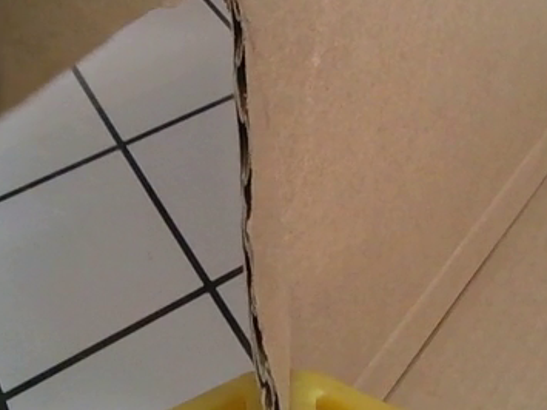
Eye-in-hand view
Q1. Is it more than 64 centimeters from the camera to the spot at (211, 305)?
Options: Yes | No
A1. No

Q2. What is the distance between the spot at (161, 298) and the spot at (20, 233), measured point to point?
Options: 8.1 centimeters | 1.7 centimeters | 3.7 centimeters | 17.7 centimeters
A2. 8.1 centimeters

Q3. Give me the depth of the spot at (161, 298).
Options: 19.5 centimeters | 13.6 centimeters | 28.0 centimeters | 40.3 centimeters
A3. 28.0 centimeters

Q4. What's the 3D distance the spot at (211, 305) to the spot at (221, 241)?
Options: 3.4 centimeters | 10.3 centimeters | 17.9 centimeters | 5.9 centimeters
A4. 3.4 centimeters

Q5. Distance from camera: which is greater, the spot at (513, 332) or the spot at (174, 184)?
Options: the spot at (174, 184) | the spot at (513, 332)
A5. the spot at (174, 184)

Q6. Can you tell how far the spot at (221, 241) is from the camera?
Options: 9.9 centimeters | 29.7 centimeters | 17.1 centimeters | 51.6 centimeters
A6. 29.7 centimeters

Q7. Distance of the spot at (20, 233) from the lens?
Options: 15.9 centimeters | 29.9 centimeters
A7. 29.9 centimeters

